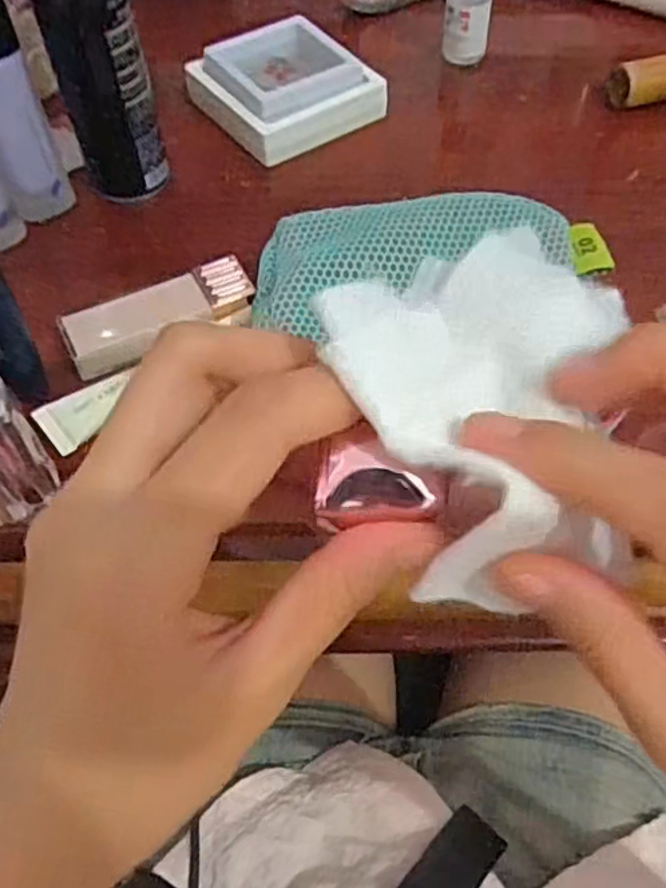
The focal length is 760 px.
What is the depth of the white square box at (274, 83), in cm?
45.5
